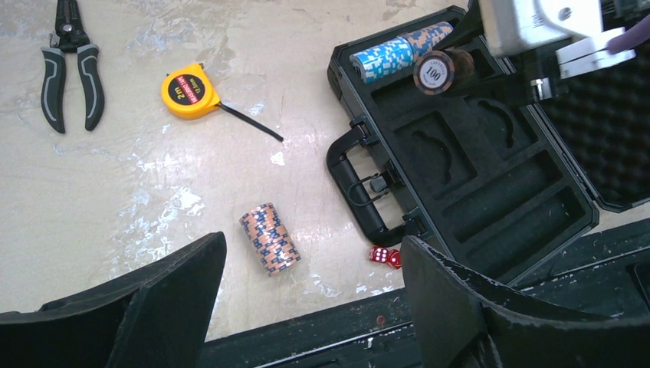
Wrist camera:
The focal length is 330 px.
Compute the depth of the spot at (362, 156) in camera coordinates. Around 41.8 cm.
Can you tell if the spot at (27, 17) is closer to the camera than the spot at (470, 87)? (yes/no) No.
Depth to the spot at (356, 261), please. Around 38.3 cm.
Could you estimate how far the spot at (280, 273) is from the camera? Around 36.4 cm.
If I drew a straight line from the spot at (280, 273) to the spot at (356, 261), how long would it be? Around 8.9 cm.
